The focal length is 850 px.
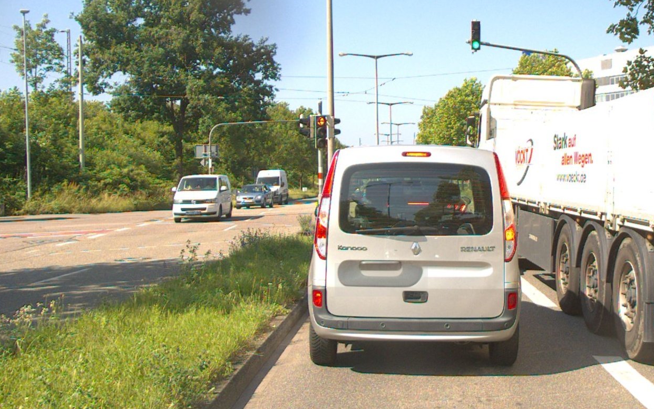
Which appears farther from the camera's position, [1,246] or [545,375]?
[1,246]

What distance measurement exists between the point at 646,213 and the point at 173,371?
4.03 meters

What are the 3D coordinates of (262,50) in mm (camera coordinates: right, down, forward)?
(-5754, -13104, 76346)

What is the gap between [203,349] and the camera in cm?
649

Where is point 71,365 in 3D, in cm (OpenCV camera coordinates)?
(-165, 100, 574)

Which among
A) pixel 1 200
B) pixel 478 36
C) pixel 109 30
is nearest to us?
pixel 478 36

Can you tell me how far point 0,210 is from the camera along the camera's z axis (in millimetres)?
44906

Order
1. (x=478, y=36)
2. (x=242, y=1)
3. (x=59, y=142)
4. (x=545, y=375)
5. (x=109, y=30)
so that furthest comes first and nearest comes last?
1. (x=242, y=1)
2. (x=109, y=30)
3. (x=59, y=142)
4. (x=478, y=36)
5. (x=545, y=375)

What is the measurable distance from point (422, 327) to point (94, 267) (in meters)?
12.3

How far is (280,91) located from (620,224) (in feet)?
237

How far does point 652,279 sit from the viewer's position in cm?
684

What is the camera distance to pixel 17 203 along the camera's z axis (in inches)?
1803

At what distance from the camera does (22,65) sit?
58075 mm

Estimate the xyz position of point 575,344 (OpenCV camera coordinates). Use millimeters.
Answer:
(2307, 1248, 7777)

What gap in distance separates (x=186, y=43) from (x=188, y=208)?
38077 millimetres

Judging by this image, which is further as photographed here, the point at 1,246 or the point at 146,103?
the point at 146,103

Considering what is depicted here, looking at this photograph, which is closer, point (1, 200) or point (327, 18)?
point (327, 18)

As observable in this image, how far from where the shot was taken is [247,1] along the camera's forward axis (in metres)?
75.3

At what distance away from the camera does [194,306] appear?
835 cm

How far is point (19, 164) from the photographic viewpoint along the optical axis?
4818 cm

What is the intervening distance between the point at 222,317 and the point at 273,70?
69.9 meters

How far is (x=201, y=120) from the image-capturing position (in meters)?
69.0

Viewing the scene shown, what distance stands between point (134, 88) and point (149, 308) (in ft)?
234
